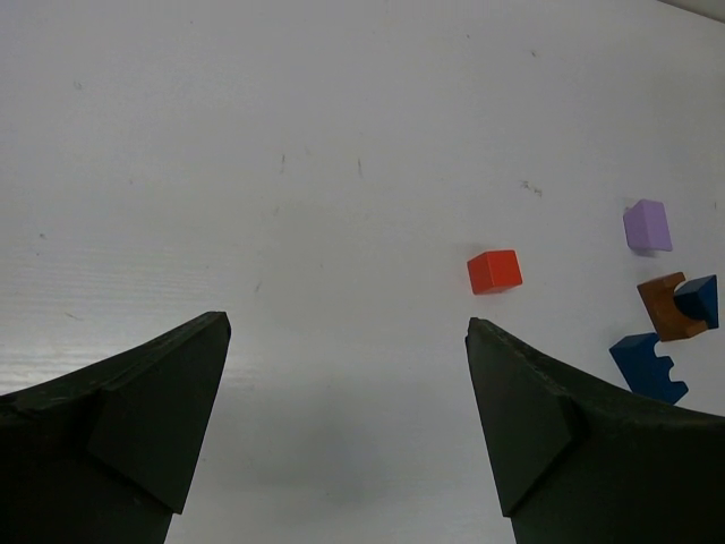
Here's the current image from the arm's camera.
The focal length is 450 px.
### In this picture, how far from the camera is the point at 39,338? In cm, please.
26.8 cm

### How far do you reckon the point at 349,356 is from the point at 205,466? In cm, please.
11.8 cm

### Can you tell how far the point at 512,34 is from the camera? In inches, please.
18.7 in

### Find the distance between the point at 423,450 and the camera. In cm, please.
32.6 cm

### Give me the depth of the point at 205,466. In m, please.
0.279 m

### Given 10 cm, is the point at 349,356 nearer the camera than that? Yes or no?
no

